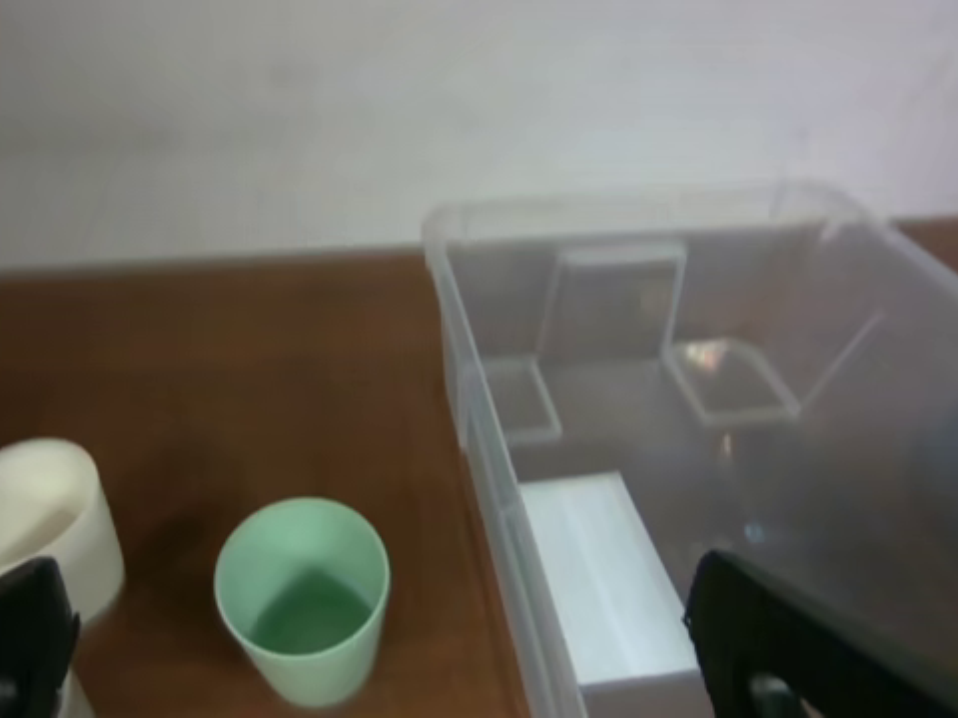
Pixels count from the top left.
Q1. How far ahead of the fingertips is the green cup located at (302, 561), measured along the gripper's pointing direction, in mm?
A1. 185

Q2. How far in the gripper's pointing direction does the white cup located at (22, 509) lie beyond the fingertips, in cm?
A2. 21.4

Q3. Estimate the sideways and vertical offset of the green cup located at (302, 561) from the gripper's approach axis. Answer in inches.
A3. left: 1.7 / down: 6.7

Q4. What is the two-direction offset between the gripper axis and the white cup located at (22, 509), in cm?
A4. left: 20.2 / down: 16.0

